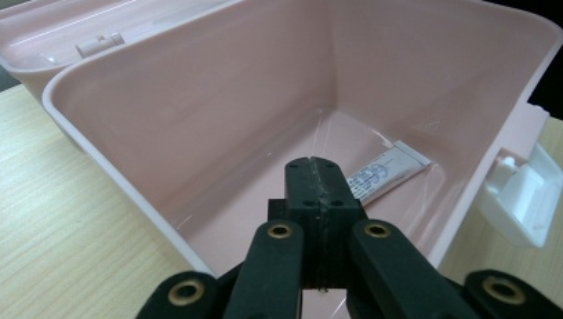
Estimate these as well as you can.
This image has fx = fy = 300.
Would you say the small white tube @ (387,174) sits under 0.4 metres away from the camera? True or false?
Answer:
True
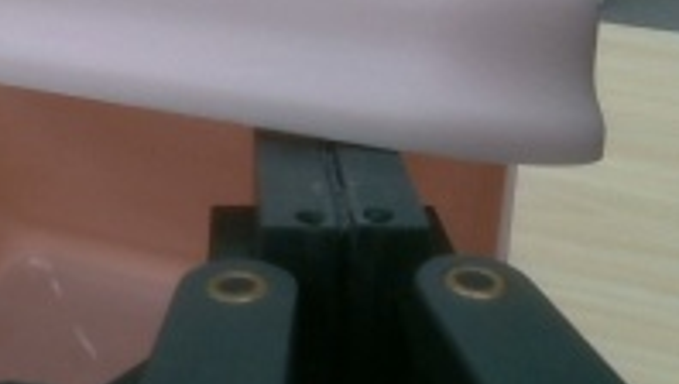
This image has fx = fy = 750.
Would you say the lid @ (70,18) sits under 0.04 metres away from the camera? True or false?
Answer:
False
